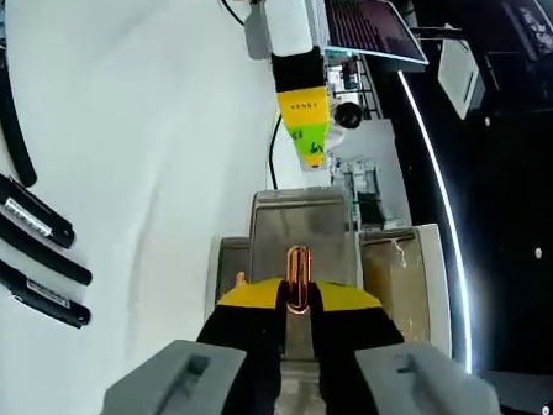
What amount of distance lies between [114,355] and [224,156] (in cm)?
24.8

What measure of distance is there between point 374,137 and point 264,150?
5687 mm

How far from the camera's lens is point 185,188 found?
225mm

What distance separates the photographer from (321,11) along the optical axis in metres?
0.511

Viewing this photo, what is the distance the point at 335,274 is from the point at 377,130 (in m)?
6.098

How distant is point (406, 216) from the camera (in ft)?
16.501

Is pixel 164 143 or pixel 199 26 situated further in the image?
pixel 199 26

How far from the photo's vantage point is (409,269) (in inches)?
8.41

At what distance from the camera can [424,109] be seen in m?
3.826

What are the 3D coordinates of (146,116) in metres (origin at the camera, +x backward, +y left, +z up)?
(-0.170, 0.099, 0.064)

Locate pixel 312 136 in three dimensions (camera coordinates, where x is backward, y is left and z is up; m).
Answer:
(-0.141, -0.020, 0.040)

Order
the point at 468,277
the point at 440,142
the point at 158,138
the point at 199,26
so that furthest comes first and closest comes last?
1. the point at 440,142
2. the point at 468,277
3. the point at 199,26
4. the point at 158,138

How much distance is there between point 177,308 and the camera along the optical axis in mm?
196

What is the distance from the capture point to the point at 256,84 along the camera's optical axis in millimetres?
443

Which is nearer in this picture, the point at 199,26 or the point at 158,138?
the point at 158,138

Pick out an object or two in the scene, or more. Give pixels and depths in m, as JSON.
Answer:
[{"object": "copper handle", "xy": [299, 264], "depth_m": 0.119}]

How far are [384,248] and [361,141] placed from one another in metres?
5.845

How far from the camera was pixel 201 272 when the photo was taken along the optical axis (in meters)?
0.243
